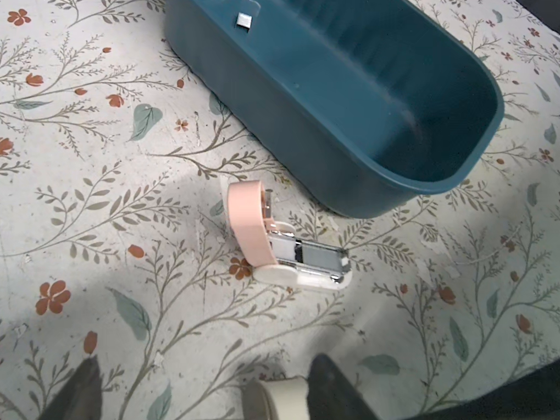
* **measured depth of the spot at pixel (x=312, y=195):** 26.5 centimeters
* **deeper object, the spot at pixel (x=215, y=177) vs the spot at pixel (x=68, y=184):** The spot at pixel (x=215, y=177)
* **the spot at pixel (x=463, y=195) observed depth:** 33.5 centimeters
